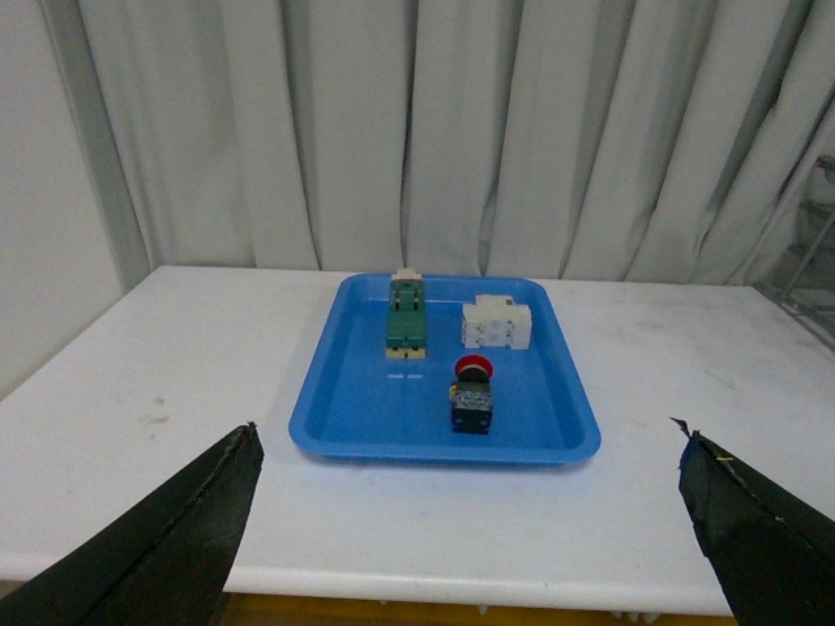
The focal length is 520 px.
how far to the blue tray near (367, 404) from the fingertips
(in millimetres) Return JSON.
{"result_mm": 412}
